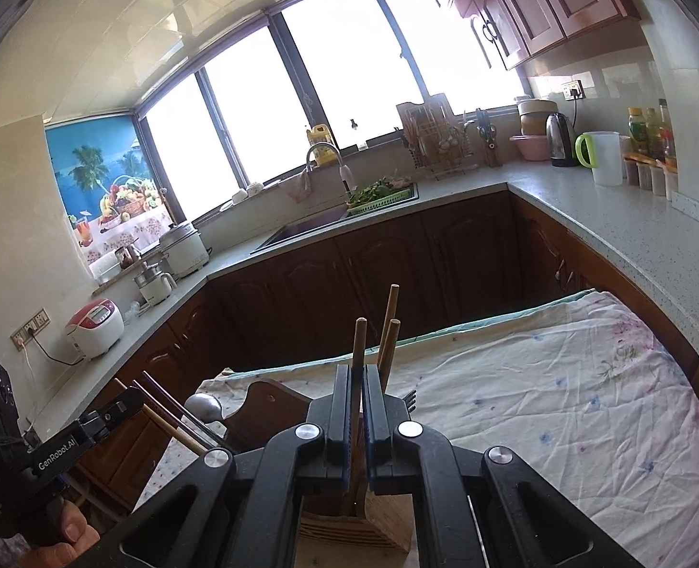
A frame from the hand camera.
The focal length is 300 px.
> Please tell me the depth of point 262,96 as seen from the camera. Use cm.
161.1 cm
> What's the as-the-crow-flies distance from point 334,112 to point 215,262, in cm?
114.9 cm
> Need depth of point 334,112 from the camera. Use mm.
1585 mm
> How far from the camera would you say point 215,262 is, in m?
1.612 m
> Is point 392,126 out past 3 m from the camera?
no
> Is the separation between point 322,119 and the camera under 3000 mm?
yes
